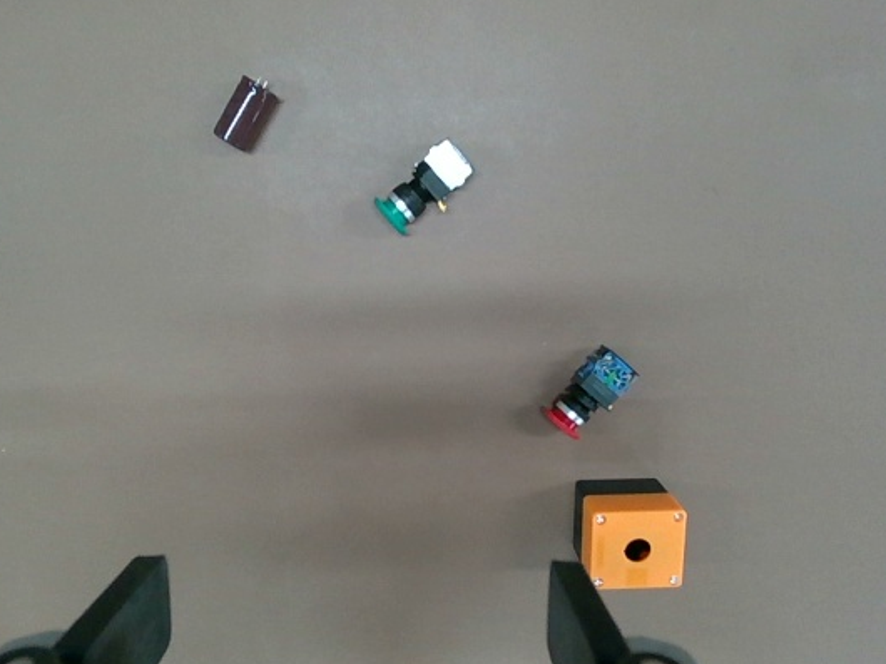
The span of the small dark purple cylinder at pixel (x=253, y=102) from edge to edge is 3.1 cm.
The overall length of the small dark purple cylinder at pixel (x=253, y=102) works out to 5.3 cm.
